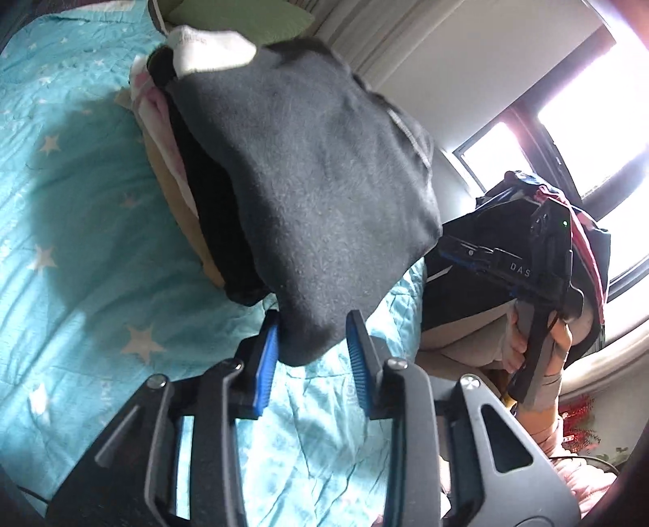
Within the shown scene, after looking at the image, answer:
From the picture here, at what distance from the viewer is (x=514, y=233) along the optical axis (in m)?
0.32

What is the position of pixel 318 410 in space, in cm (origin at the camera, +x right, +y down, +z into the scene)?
(0.4, 13.5, 18.9)

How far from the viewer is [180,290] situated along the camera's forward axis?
182 mm

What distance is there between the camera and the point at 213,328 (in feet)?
0.57

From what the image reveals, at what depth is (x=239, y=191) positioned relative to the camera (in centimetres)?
10.5

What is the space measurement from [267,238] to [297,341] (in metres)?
0.05

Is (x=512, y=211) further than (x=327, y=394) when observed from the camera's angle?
Yes

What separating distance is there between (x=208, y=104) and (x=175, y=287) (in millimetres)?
143

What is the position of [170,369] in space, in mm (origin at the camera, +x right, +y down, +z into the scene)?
(-100, 80, 141)

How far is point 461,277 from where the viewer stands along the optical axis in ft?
1.30

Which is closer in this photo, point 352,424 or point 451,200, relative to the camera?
point 352,424

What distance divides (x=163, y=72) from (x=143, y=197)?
0.13 metres

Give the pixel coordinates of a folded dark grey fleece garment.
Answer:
(324,194)

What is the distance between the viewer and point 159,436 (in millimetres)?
44

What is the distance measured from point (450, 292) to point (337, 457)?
13.95 inches

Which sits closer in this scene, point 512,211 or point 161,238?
point 161,238

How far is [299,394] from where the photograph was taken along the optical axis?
0.19 meters

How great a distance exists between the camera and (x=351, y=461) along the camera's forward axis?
0.18 m
